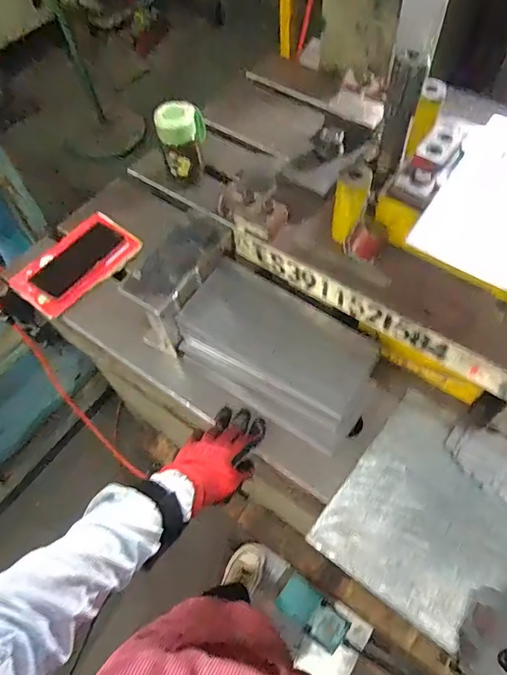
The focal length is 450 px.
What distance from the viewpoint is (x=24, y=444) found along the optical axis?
1482 millimetres

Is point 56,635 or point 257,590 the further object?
point 257,590

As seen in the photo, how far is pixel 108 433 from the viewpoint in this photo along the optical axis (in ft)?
5.697

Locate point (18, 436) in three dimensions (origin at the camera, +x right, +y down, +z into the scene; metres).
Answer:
(-0.744, 0.320, 1.449)

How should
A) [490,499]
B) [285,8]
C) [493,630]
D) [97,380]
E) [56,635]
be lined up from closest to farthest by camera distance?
[56,635] < [493,630] < [490,499] < [285,8] < [97,380]

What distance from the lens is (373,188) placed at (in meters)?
0.569

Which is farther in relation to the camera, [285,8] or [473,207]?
[285,8]

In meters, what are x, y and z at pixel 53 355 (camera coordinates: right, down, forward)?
(-0.620, 0.061, 1.434)

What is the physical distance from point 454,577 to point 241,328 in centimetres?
41.7

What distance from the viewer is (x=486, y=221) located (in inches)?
19.92

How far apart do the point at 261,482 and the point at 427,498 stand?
31.46 inches

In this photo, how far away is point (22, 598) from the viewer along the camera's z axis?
347mm

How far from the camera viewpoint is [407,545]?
0.524 metres

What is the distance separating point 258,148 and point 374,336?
0.500 meters

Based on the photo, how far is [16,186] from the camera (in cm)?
103.5

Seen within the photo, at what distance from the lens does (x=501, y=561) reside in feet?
1.643

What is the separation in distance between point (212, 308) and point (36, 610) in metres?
0.399

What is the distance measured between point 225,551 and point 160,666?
888mm

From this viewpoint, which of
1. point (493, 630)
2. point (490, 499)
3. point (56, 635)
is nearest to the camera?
point (56, 635)

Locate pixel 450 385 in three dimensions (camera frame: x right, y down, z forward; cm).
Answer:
(27.1, 6.7, 59.2)

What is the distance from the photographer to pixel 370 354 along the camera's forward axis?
61.6 centimetres

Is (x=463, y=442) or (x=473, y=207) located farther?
(x=463, y=442)

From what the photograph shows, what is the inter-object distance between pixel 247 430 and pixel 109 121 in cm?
242.5
